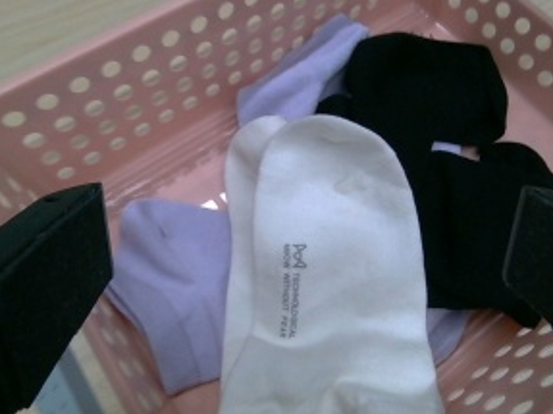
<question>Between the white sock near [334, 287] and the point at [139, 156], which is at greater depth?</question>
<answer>The point at [139, 156].</answer>
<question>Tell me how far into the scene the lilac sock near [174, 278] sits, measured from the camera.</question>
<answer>Roughly 213 millimeters.</answer>
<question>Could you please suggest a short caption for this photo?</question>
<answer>Assorted socks in a basket</answer>
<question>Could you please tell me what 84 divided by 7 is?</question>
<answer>It is 12</answer>
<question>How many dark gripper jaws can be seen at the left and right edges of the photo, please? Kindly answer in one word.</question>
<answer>Two</answer>
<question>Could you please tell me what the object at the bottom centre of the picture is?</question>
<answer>It is a white sock with printed text, lying with its pair.</answer>
